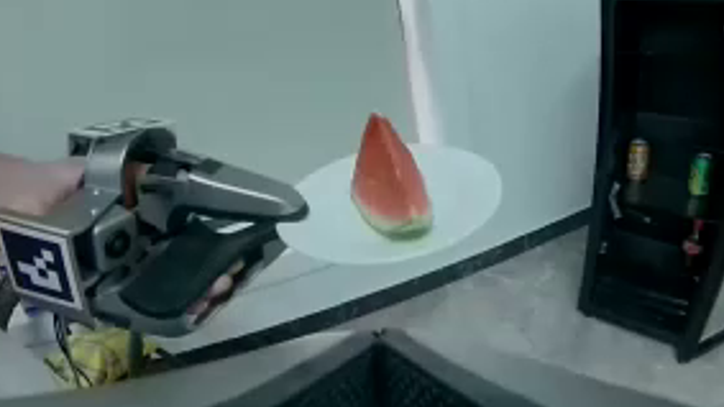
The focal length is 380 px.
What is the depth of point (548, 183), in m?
1.502
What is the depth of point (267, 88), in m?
1.168
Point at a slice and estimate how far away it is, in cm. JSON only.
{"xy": [385, 177], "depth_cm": 21.6}
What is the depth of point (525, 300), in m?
1.337
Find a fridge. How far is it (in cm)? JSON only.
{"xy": [684, 162], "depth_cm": 102.4}
